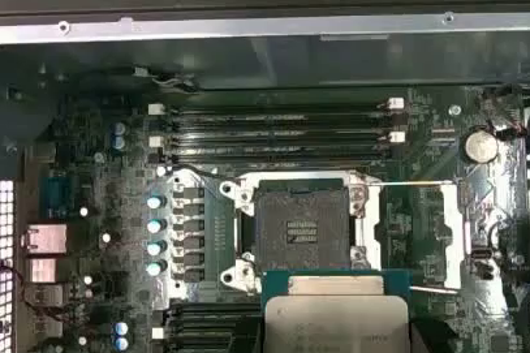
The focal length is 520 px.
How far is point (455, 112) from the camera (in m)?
0.330
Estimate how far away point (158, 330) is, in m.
0.305
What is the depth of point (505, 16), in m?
0.183
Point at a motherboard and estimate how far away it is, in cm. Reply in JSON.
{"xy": [176, 197], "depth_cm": 32.9}
